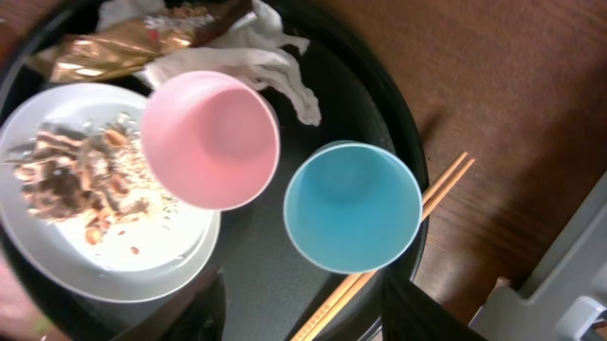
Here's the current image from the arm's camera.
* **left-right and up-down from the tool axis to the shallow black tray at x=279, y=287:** left 2.1 cm, then down 14.5 cm
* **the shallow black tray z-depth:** 28.3 cm
